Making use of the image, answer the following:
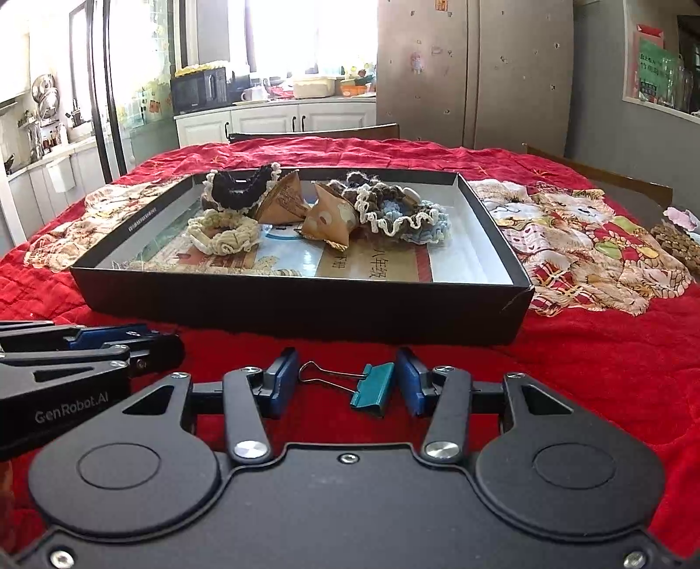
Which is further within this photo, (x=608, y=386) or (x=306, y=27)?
(x=306, y=27)

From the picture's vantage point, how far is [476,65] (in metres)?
1.107

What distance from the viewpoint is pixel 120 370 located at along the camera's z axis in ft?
0.310

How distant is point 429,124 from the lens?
1.296 m

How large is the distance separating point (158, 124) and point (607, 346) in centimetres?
248.8

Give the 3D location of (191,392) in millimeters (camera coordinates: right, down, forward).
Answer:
(-44, 33, 80)

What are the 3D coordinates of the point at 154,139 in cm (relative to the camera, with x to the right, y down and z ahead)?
(-134.5, -94.2, 182.8)

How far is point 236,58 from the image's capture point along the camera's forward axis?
1.869 metres

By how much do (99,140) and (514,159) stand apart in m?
2.000

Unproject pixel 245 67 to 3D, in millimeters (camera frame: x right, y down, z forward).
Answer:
(-710, -1439, 1843)

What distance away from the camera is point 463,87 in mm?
1177

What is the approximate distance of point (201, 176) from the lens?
0.362 meters

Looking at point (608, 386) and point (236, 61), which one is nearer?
point (608, 386)

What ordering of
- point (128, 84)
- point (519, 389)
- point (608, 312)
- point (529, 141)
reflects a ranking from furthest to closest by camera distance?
point (128, 84) > point (529, 141) > point (608, 312) > point (519, 389)

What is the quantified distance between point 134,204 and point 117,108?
173.2cm

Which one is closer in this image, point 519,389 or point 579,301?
point 519,389

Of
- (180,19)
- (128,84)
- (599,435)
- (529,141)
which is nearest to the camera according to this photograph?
(599,435)

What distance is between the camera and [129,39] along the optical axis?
130.7 centimetres

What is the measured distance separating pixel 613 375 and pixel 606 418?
0.036 m

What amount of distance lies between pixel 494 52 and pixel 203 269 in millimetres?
1452

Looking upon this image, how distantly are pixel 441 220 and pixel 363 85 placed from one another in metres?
1.772

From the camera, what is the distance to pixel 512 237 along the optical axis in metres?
0.287

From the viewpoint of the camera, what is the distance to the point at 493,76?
1.116m
